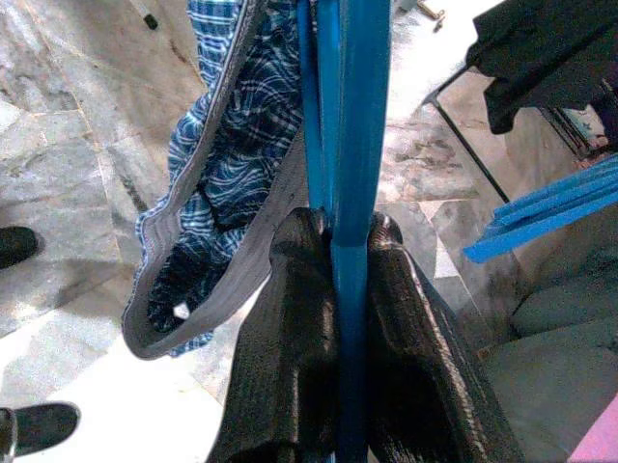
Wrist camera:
camera range to point <345, 370>: 2.6 in
point <564, 442> camera range: 21.7 in
point <325, 248> camera range: 3.0 in
point <441, 261> camera distance: 43.5 in
point <325, 248> → point <365, 108> length: 1.1 in
point <595, 282> z distance from camera: 37.0 in
nearer the camera, point <248, 180> or point <365, 108>: point <365, 108>
